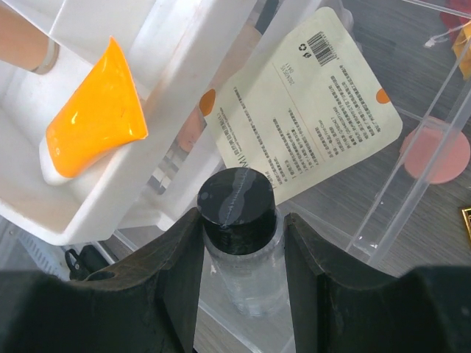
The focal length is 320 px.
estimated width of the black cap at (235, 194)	2.7 cm.
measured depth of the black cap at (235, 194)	12.3 cm.
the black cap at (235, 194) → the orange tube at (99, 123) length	7.9 cm.
